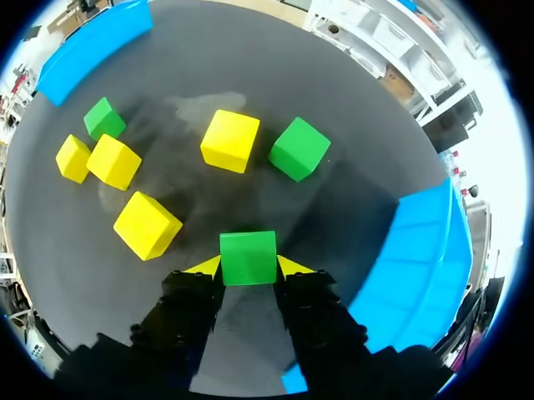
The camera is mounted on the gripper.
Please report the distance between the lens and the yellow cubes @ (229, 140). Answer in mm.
Somewhere near 98 mm.
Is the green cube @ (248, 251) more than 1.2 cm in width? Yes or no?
Yes.
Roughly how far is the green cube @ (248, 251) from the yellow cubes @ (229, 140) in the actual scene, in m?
Straight line: 0.062 m.
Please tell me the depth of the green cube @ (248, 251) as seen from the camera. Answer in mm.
Close to 87 mm.
